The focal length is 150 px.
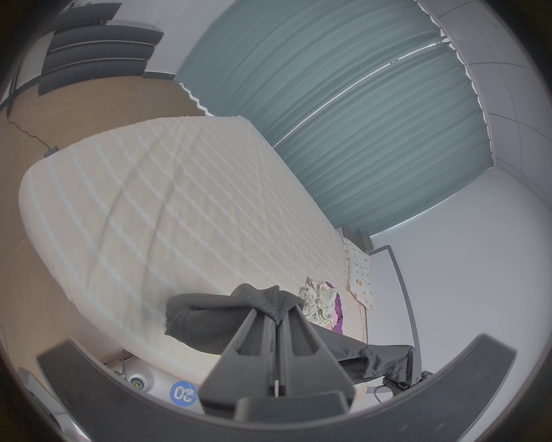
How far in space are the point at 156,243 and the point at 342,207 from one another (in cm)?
185.3

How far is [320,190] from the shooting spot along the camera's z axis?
1695 mm

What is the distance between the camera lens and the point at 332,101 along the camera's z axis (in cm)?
113.1

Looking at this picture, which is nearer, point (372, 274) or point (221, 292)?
point (221, 292)

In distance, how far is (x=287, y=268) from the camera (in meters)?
0.660

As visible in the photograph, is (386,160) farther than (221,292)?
Yes

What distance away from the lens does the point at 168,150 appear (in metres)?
0.438

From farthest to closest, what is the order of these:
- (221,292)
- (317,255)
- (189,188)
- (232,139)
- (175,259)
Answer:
(317,255), (232,139), (189,188), (221,292), (175,259)

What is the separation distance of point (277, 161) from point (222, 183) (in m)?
0.706

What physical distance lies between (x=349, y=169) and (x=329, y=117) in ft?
1.898

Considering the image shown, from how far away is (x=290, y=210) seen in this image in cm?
93.6

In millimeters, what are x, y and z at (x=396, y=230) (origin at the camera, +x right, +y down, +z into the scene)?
(1545, 130, 1567)

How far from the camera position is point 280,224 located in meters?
0.776

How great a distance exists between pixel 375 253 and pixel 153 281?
1.977 m

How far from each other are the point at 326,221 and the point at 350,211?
573 millimetres

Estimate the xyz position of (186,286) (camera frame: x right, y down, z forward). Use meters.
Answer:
(-0.223, 0.166, 0.323)

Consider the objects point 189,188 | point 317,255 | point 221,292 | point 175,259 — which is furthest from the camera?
point 317,255

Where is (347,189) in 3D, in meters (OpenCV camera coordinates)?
(0.835, -0.360, 1.602)

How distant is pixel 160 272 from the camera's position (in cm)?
29.1

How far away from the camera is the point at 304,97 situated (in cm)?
117.5

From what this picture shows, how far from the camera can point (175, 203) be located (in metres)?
0.397

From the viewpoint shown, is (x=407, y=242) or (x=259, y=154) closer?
(x=259, y=154)

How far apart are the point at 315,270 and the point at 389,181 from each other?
1394 mm
